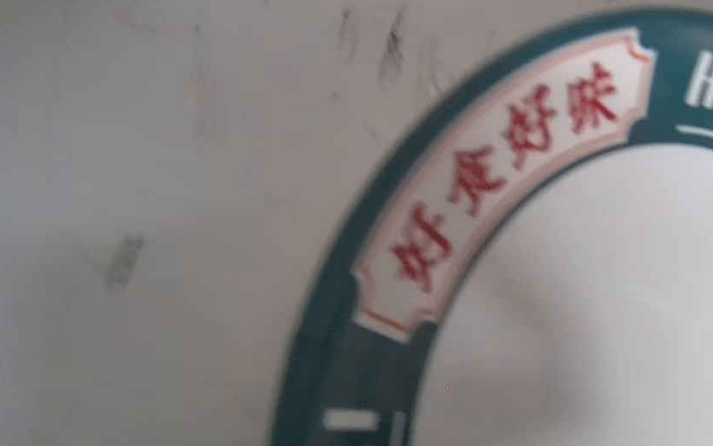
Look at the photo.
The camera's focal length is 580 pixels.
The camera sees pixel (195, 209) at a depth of 4 inches.
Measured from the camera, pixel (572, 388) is 5 inches away.
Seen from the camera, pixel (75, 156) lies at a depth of 4 inches.
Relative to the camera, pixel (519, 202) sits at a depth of 5 inches.
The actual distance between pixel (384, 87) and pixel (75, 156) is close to 2 inches.
